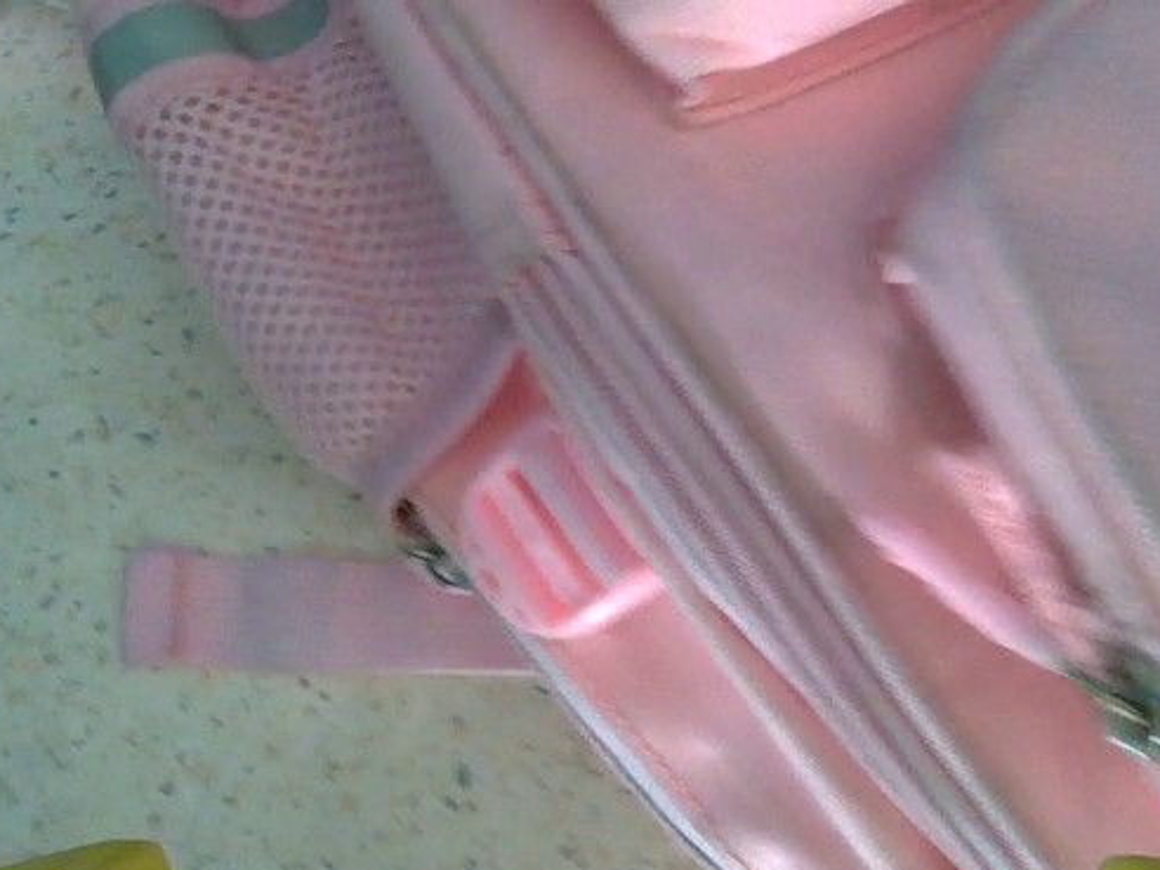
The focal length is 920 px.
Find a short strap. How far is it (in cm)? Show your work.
Position in the image: (203, 611)
Edges: (325, 672), (331, 559)
Apparent size = √((331 − 325)² + (672 − 559)²) = 113 px
Actual size ≈ 2.6 cm
Depth = focal length × actual size ÷ apparent size = 920 × 2.6 ÷ 113 = 21.2 cm
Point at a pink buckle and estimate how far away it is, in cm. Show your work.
Position in the image: (545, 548)
Edges: (491, 463), (596, 627)
Apparent size = √((596 − 491)² + (627 − 463)²) = 195 px
Actual size ≈ 3.3 cm
Depth = focal length × actual size ÷ apparent size = 920 × 3.3 ÷ 195 = 15.6 cm
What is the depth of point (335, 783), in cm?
20.5
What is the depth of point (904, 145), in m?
0.135
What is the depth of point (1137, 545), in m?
0.119
